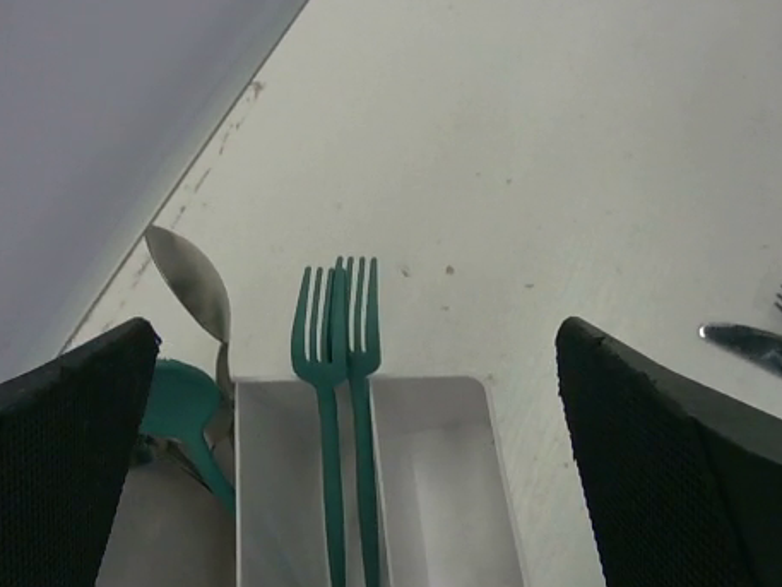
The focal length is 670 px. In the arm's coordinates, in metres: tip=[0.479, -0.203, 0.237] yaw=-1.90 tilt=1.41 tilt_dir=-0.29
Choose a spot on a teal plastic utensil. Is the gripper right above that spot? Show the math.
Teal plastic utensil: at (185, 396)
Spot straight below the gripper: (463, 532)
Gap right in the image: about -0.082 m
Gap up in the image: about 0.027 m
Image right, in the arm's axes = (cos(yaw), sin(yaw)) = (cos(-1.90), sin(-1.90)) = (-0.323, -0.946)
Image up, in the arm's axes = (-sin(yaw), cos(yaw)) = (0.946, -0.323)
Move = gap right * image right + gap up * image up = -0.082 * (-0.323, -0.946) + 0.027 * (0.946, -0.323) = (0.052, 0.069) m
Goal = tip + move = (0.479, -0.203) + (0.052, 0.069) = (0.531, -0.134) m
Length of the move = sqrt(0.052^2 + 0.069^2) = 0.086 m
Lined up (within 0.02 m)? 0.086 >= 0.02, so no
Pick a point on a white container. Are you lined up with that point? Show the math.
White container: at (192, 579)
Spot straight below the gripper: (463, 532)
Gap right in the image: about -0.106 m
Gap up in the image: about -0.026 m
Image right, in the arm's axes = (cos(yaw), sin(yaw)) = (cos(-1.90), sin(-1.90)) = (-0.323, -0.946)
Image up, in the arm's axes = (-sin(yaw), cos(yaw)) = (0.946, -0.323)
Move = gap right * image right + gap up * image up = -0.106 * (-0.323, -0.946) + (-0.026) * (0.946, -0.323) = (0.010, 0.109) m
Goal = tip + move = (0.479, -0.203) + (0.010, 0.109) = (0.489, -0.094) m
Length of the move = sqrt(0.010^2 + 0.109^2) = 0.109 m
Lined up (within 0.02 m)? 0.109 >= 0.02, so no
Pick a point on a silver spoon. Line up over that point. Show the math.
Silver spoon: at (192, 276)
Spot straight below the gripper: (463, 532)
Gap right in the image: about -0.072 m
Gap up in the image: about 0.061 m
Image right, in the arm's axes = (cos(yaw), sin(yaw)) = (cos(-1.90), sin(-1.90)) = (-0.323, -0.946)
Image up, in the arm's axes = (-sin(yaw), cos(yaw)) = (0.946, -0.323)
Move = gap right * image right + gap up * image up = -0.072 * (-0.323, -0.946) + 0.061 * (0.946, -0.323) = (0.081, 0.048) m
Goal = tip + move = (0.479, -0.203) + (0.081, 0.048) = (0.560, -0.155) m
Length of the move = sqrt(0.081^2 + 0.048^2) = 0.094 m
Lined up to begin with (within 0.02 m)? 0.094 >= 0.02, so no
